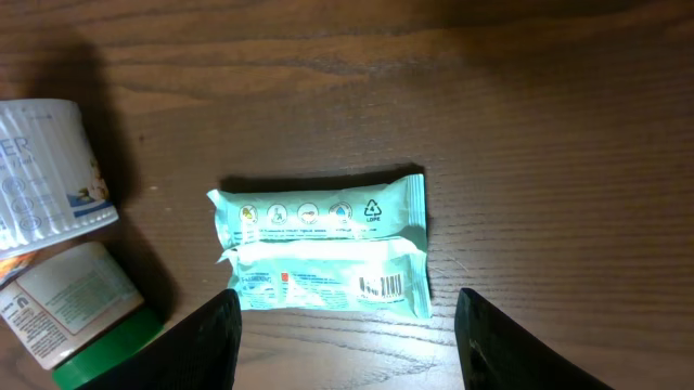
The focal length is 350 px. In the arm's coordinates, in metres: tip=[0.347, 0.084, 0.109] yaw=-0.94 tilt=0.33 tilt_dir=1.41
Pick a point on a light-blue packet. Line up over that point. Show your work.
Light-blue packet: pixel (326, 247)
Spot straight below the gripper: (388, 222)
Gap right in the picture ≈ -0.035 m
Gap up in the picture ≈ -0.017 m
Picture right, in the arm's axes = (cos(yaw), sin(yaw)) = (cos(-0.94), sin(-0.94)) = (0.590, -0.808)
Picture up, in the arm's axes = (-sin(yaw), cos(yaw)) = (0.808, 0.590)
Move = gap right × picture right + gap up × picture up = -0.035 × (0.590, -0.808) + (-0.017) × (0.808, 0.590) = (-0.034, 0.018) m
Goal = tip + move = (0.347, 0.084) + (-0.034, 0.018) = (0.313, 0.102) m
Distance to move = √((-0.034)² + 0.018²) = 0.038 m
Lined up before the move (within 0.02 m)? 0.038 ≥ 0.02, so no
